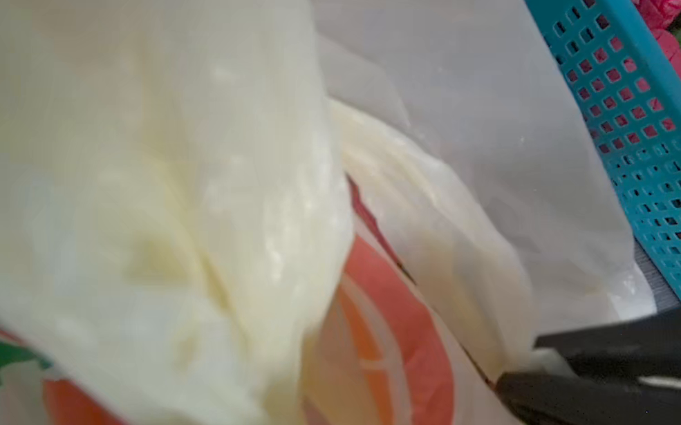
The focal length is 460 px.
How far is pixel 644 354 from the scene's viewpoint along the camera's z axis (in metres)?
0.071

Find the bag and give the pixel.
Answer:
(385,371)

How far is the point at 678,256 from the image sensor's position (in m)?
0.236

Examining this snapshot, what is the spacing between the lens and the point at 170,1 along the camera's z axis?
0.193ft

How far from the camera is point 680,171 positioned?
197 mm

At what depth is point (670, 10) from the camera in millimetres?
254

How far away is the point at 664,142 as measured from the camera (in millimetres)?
197
